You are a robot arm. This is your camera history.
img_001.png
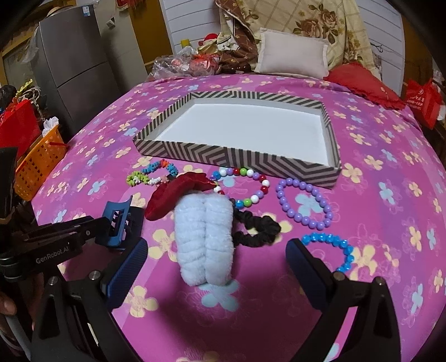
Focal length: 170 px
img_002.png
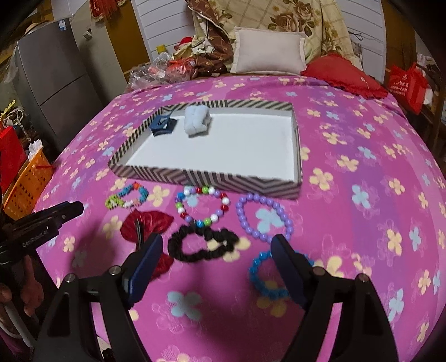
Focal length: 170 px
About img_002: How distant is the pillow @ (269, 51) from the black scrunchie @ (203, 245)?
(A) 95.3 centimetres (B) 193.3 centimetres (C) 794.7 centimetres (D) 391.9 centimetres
(A) 95.3 centimetres
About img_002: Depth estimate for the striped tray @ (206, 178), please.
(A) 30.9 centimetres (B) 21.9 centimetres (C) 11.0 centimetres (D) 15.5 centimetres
(B) 21.9 centimetres
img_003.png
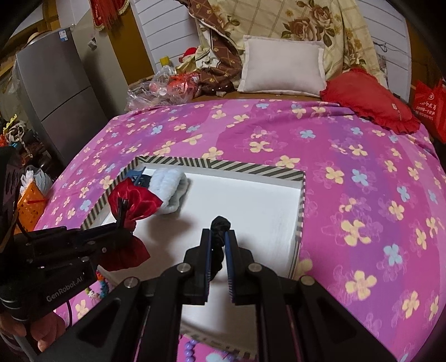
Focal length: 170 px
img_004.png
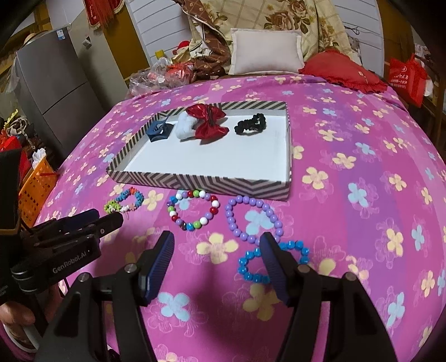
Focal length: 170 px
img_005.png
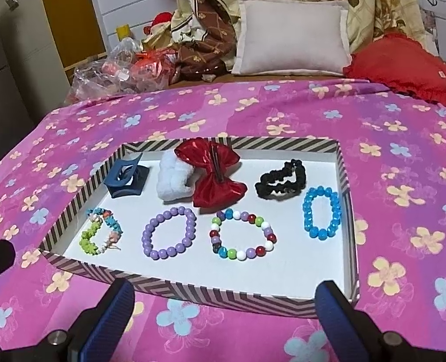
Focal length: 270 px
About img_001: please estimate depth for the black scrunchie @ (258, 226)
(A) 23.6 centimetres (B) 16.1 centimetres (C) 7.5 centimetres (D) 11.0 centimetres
(B) 16.1 centimetres
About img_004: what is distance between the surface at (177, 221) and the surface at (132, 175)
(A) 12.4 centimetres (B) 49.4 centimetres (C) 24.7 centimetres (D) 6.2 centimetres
(A) 12.4 centimetres
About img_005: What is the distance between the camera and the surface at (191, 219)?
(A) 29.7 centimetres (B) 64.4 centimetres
(A) 29.7 centimetres
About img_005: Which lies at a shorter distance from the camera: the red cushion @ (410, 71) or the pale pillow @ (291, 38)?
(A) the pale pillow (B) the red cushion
(B) the red cushion
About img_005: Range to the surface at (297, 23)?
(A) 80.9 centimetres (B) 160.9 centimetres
(A) 80.9 centimetres
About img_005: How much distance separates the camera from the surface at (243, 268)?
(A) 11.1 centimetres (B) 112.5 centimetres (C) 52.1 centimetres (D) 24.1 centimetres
(D) 24.1 centimetres
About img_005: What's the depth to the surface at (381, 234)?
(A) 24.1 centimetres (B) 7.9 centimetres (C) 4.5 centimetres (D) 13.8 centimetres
(A) 24.1 centimetres
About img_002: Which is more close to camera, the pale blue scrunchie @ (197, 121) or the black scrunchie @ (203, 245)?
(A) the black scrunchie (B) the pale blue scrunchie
(A) the black scrunchie
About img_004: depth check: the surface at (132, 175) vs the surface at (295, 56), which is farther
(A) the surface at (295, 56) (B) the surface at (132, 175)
(A) the surface at (295, 56)
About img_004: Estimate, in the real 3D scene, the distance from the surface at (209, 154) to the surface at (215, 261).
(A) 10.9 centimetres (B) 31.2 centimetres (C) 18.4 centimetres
(C) 18.4 centimetres
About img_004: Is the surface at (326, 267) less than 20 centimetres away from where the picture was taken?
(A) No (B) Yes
(B) Yes
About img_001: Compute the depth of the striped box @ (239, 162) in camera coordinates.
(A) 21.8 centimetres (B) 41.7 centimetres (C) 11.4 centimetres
(A) 21.8 centimetres
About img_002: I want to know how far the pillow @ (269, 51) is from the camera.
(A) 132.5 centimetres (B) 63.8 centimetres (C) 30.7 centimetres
(B) 63.8 centimetres
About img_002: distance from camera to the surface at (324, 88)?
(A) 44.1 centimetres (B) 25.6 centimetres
(A) 44.1 centimetres
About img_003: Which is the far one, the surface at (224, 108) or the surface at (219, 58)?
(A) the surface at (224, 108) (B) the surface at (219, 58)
(B) the surface at (219, 58)
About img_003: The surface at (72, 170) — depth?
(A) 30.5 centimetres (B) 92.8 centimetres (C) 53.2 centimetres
(C) 53.2 centimetres
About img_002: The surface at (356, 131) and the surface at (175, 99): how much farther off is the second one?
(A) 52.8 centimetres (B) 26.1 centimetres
(B) 26.1 centimetres
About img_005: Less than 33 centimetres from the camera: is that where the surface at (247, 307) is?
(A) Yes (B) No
(A) Yes
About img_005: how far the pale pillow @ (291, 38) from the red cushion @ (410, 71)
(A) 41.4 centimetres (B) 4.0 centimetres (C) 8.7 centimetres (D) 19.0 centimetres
(A) 41.4 centimetres
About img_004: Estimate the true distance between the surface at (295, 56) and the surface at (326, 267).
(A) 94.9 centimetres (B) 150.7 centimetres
(A) 94.9 centimetres
